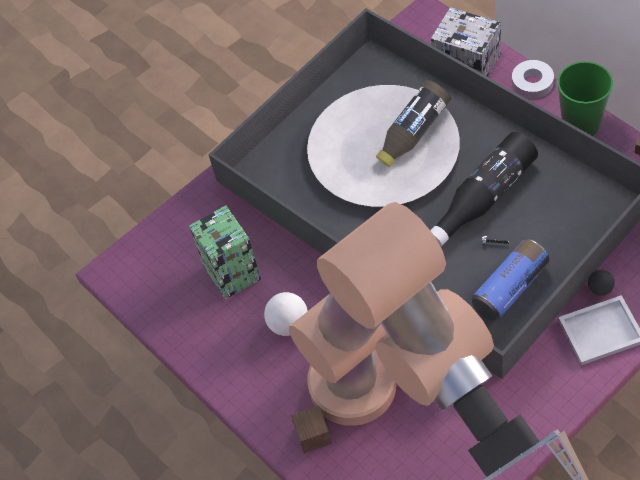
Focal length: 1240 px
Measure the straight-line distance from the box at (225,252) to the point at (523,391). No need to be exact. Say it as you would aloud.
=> forty-nine centimetres
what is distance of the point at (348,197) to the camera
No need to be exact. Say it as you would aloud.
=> two hundred one centimetres
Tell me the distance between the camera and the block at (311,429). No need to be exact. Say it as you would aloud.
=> one hundred seventy-seven centimetres
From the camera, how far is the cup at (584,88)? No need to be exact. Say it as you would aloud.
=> two hundred four centimetres
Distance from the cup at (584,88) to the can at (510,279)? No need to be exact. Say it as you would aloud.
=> thirty-nine centimetres
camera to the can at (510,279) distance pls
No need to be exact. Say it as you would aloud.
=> one hundred eighty-six centimetres
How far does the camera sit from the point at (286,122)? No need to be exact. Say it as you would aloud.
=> two hundred fourteen centimetres
